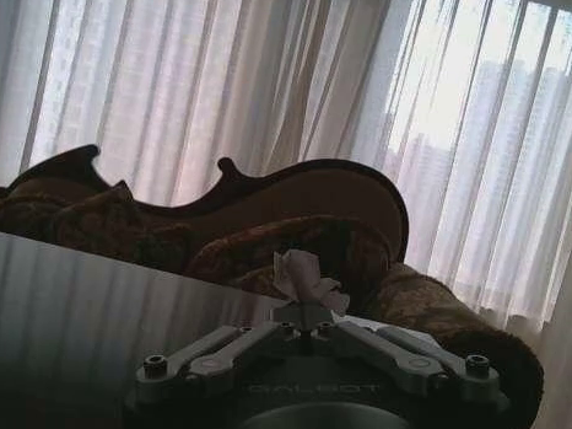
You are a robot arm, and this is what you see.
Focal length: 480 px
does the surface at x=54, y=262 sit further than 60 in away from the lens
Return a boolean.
False
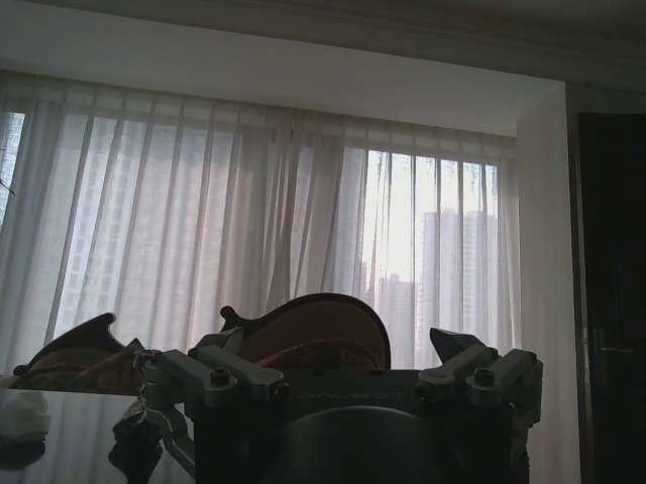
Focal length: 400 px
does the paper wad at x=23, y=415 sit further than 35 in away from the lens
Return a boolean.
False
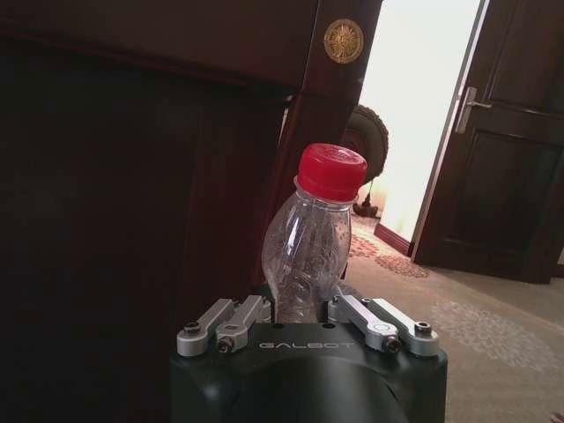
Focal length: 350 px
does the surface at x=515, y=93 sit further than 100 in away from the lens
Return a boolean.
False
